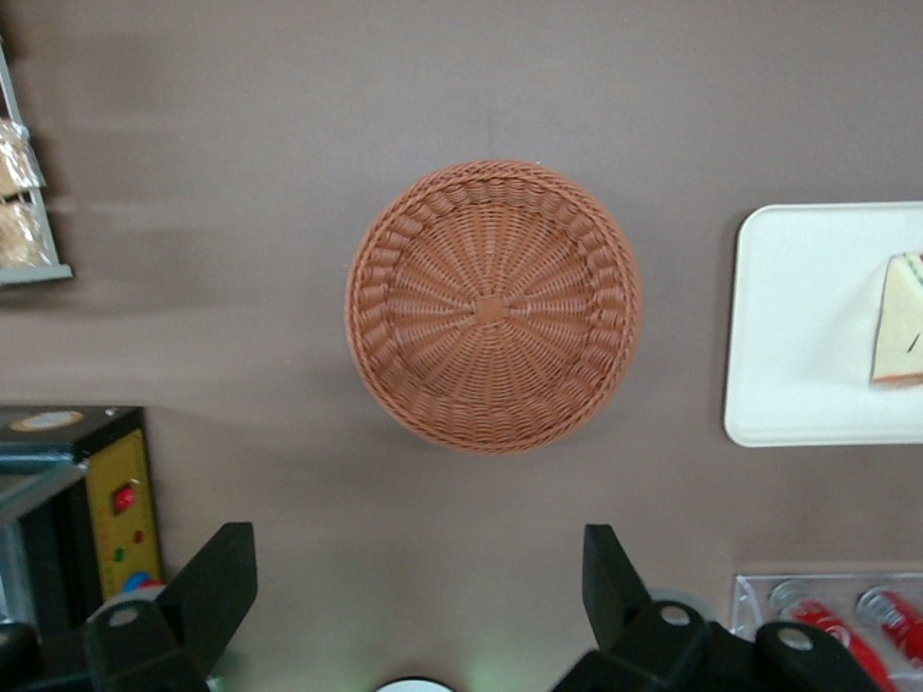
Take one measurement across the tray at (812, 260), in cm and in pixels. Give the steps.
Physical size ~ 26.6 cm
Edges: (823, 205), (823, 444)
Size in the image = 444 - 205 = 239 px
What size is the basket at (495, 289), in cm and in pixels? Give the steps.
Physical size ~ 28.8 cm
Edges: (346, 307), (639, 307)
Size in the image = 639 - 346 = 293 px
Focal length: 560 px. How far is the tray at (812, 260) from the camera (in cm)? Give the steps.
Depth = focal length * physical size / size in the image = 560 * 26.6 / 239 = 62.3 cm
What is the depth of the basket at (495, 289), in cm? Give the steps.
Depth = focal length * physical size / size in the image = 560 * 28.8 / 293 = 55.0 cm
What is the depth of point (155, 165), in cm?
58.0
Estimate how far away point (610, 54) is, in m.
0.555
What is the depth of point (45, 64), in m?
0.561
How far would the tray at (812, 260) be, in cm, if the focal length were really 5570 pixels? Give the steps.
Depth = focal length * physical size / size in the image = 5570 * 26.6 / 239 = 619.9 cm
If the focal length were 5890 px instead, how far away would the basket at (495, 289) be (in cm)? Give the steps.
Depth = focal length * physical size / size in the image = 5890 * 28.8 / 293 = 578.9 cm
